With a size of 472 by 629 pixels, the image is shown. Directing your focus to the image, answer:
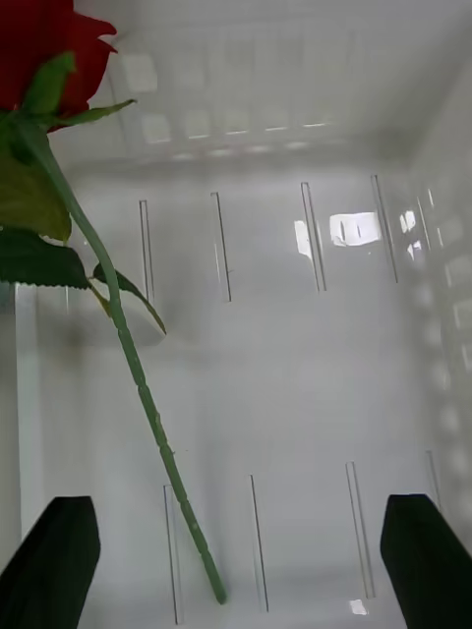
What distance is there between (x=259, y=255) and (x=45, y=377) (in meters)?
0.154

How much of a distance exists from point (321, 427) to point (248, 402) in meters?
0.045

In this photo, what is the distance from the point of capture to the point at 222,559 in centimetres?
21.3

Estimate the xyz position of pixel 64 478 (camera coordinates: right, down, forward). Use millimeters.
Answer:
(-98, 96, 226)

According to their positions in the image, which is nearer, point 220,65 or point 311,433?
point 220,65

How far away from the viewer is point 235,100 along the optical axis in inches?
8.70

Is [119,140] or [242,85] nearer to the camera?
[242,85]

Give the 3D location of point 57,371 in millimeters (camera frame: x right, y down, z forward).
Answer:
(-108, 35, 241)

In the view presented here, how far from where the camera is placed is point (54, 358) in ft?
0.792

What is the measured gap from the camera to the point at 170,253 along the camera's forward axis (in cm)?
24.5

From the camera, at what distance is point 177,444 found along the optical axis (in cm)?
22.4

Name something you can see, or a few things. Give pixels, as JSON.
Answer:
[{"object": "red flower", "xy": [44, 49]}]

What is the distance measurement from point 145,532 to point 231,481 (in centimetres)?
5.6

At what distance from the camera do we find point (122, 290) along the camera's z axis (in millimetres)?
240

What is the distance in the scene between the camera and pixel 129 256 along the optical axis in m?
0.245

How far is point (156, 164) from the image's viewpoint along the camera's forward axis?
0.255 m

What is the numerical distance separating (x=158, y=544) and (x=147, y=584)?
0.83 inches

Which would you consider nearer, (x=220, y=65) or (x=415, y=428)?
(x=220, y=65)
